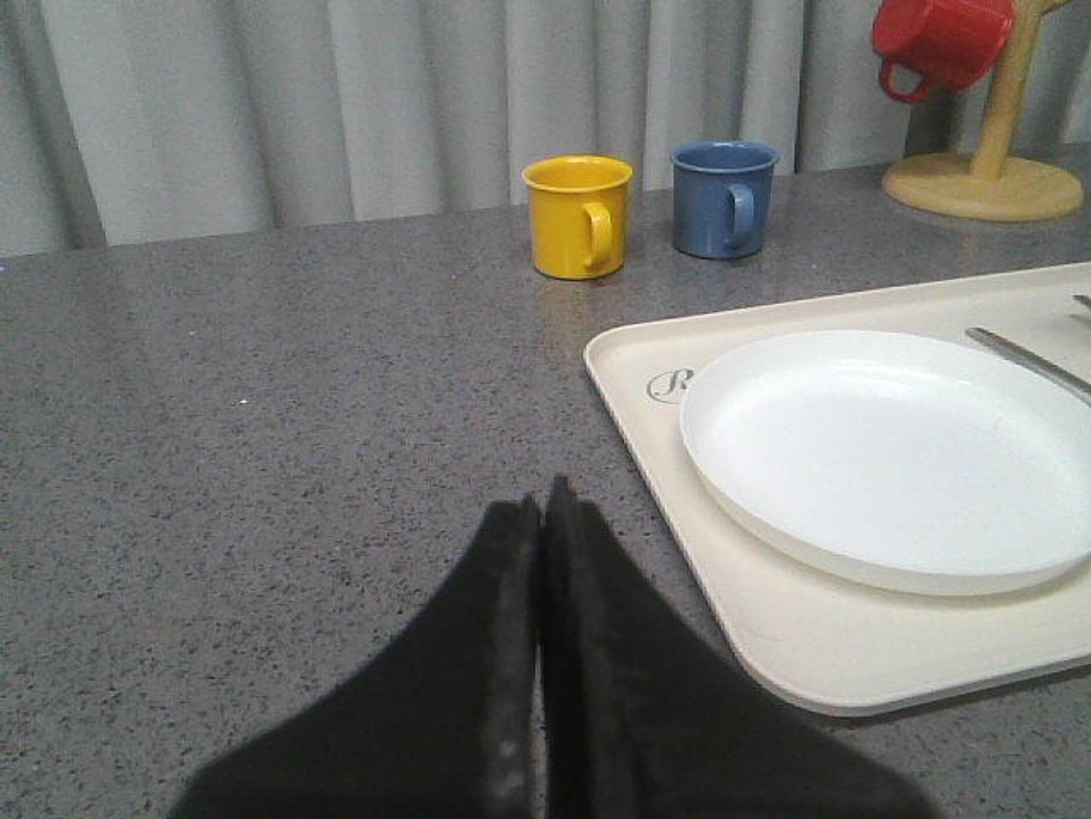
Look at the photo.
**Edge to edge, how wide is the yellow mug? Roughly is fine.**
Roughly 69 millimeters.

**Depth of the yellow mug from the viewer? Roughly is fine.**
Roughly 562 millimeters.

